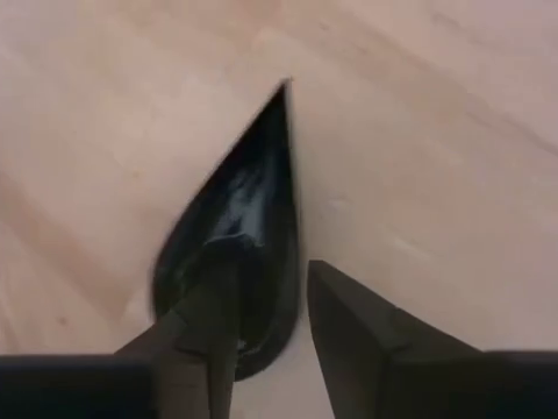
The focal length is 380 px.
Question: What's the as-the-crow-flies distance from pixel (x=395, y=179) to the teardrop plate at pixel (x=234, y=221)? No need to be exact.
Answer: 5 cm.

Question: Measure how far pixel (x=503, y=165) and pixel (x=251, y=163) are from each other. No need to be exact.
Answer: 8 cm.

Question: What's the range from the camera to the teardrop plate at pixel (x=234, y=221)? No need to be exact.
Answer: 12 cm.

